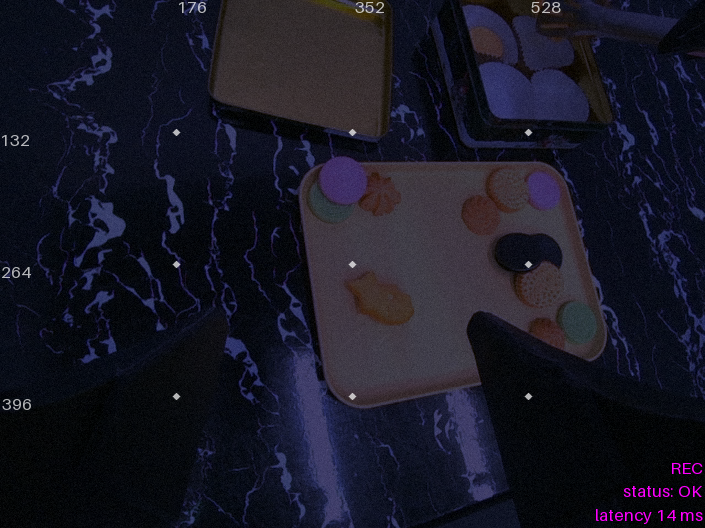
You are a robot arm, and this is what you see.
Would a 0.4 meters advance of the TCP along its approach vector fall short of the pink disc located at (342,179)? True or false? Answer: False
